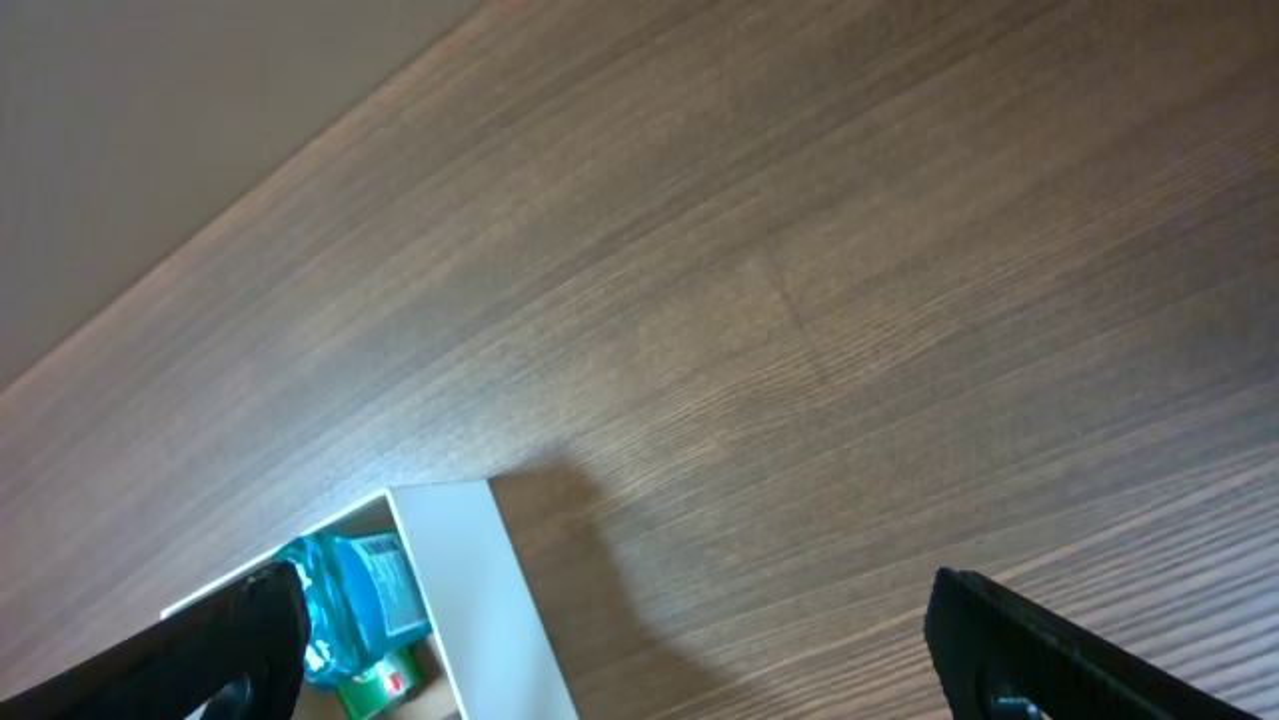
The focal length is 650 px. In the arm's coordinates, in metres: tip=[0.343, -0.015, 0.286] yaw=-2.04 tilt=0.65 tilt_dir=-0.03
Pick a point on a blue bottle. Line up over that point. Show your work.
Blue bottle: at (366, 609)
Where the gripper would land: (794, 491)
Gap right in the image ≈ -0.213 m
Gap up in the image ≈ -0.061 m
Image right, in the arm's axes = (cos(yaw), sin(yaw)) = (cos(-2.04), sin(-2.04)) = (-0.452, -0.892)
Image up, in the arm's axes = (-sin(yaw), cos(yaw)) = (0.892, -0.452)
Move = gap right · image right + gap up · image up = -0.213 · (-0.452, -0.892) + (-0.061) · (0.892, -0.452) = (0.042, 0.218) m
New position = tip + move = (0.343, -0.015) + (0.042, 0.218) = (0.385, 0.203) m
Distance to move = √(0.042² + 0.218²) = 0.222 m
Already lined up (within 0.02 m)? 0.222 ≥ 0.02, so no
